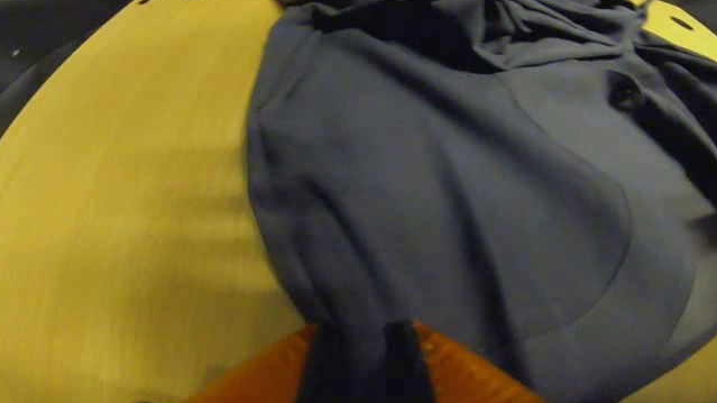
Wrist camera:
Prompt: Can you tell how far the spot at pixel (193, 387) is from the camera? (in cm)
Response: Roughly 13 centimeters

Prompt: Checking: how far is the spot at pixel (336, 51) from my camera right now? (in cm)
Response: Roughly 26 centimeters

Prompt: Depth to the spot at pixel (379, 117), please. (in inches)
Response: Roughly 9 inches

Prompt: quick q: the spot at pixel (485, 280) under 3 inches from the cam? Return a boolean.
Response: False

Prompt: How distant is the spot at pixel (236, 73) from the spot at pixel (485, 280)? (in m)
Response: Roughly 0.24 meters

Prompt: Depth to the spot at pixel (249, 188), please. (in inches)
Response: Roughly 8 inches

